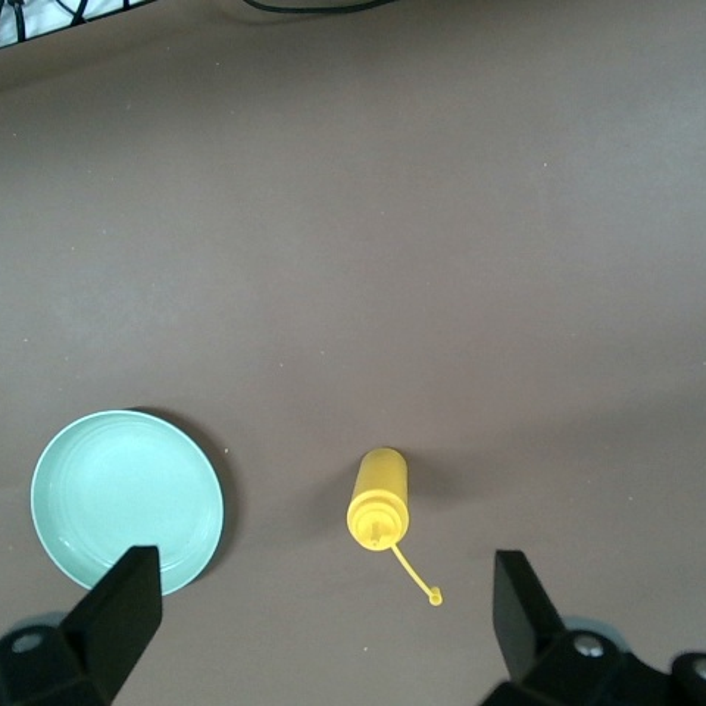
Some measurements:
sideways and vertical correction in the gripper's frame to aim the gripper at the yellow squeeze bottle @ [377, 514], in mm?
19mm to the right, then 89mm down
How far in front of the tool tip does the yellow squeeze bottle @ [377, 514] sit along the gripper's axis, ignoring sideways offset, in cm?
25.3cm
